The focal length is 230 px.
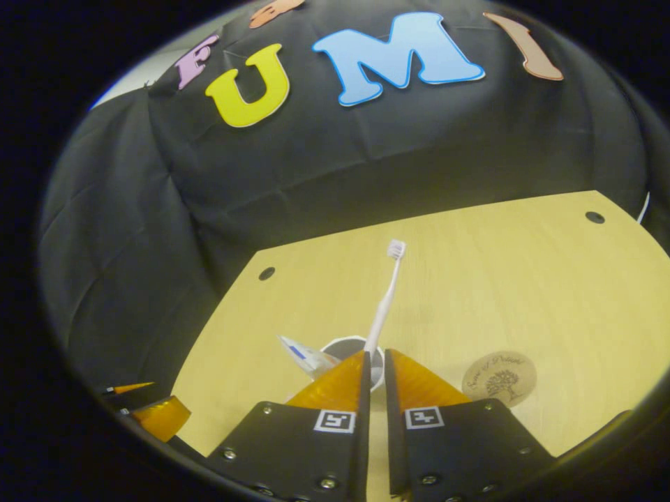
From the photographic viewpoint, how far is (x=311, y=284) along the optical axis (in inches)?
19.58

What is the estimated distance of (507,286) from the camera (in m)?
0.266

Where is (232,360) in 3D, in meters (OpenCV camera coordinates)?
(-0.215, 0.236, 0.376)

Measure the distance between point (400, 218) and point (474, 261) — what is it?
295 mm

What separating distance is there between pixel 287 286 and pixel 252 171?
42.6cm

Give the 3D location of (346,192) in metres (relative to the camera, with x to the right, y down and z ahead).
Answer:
(0.028, -0.182, 0.606)

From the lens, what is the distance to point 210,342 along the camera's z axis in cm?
45.3

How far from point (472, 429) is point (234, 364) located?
1.443 feet

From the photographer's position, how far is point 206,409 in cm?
27.5

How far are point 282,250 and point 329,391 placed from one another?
2.209 ft

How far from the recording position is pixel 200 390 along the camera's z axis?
1.060ft

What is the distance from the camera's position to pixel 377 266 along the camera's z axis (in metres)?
0.462

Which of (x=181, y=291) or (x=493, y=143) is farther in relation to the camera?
(x=181, y=291)

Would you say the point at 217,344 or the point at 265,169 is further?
the point at 265,169

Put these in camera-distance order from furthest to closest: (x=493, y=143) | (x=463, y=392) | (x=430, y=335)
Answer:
1. (x=493, y=143)
2. (x=430, y=335)
3. (x=463, y=392)

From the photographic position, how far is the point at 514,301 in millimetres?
237

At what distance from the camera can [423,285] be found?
1.172ft
